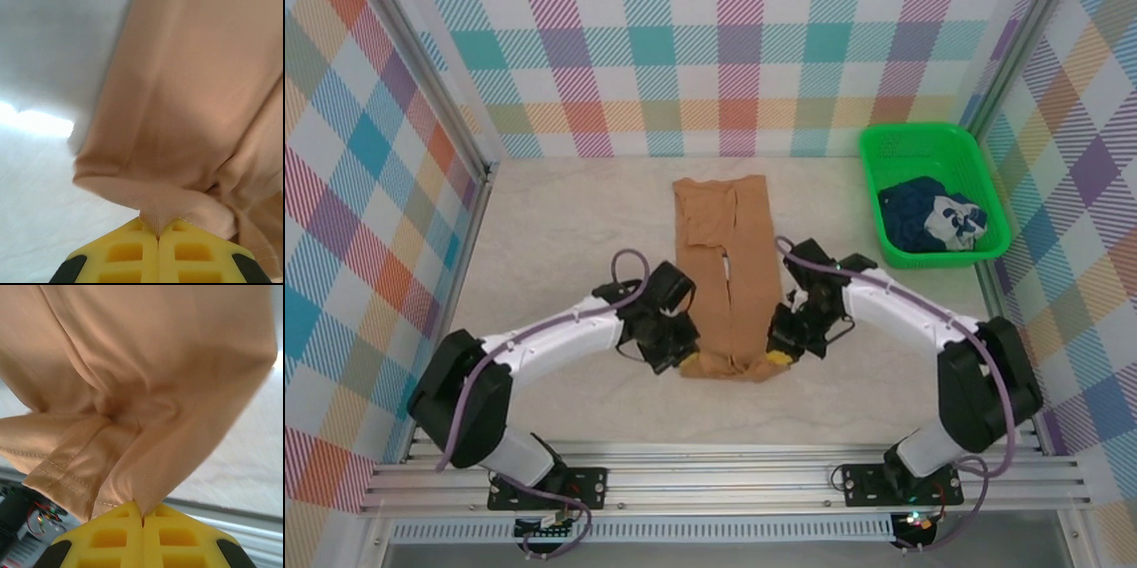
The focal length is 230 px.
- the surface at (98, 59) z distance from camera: 11.2 cm
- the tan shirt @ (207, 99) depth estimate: 14.6 cm
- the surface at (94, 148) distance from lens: 13.4 cm
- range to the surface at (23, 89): 10.9 cm
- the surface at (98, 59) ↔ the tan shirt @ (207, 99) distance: 7.2 cm
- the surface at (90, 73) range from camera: 11.4 cm
